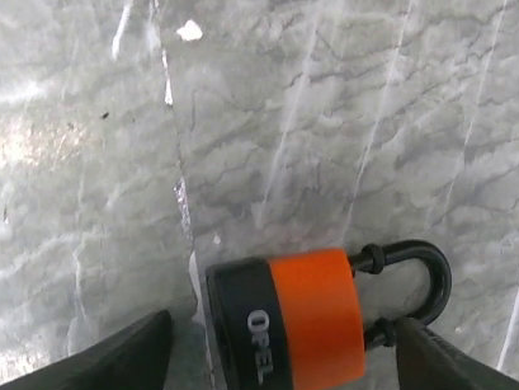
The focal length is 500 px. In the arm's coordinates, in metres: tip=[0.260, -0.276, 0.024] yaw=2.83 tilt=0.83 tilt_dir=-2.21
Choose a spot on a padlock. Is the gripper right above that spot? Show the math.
Padlock: at (292, 337)
Spot straight below the gripper: (280, 326)
Error right in the image ~ 0.000 m
Error up in the image ~ -0.001 m
Image right, in the arm's axes = (cos(yaw), sin(yaw)) = (cos(2.83), sin(2.83)) = (-0.952, 0.307)
Image up, in the arm's axes = (-sin(yaw), cos(yaw)) = (-0.307, -0.952)
Move = error right * image right + error up * image up = 0.000 * (-0.952, 0.307) + (-0.001) * (-0.307, -0.952) = (0.000, 0.001) m
New position = tip + move = (0.260, -0.276) + (0.000, 0.001) = (0.260, -0.275) m
Length of the move = sqrt(0.000**2 + 0.001**2) = 0.001 m
Lined up (within 0.02 m)? 0.001 < 0.02, so yes
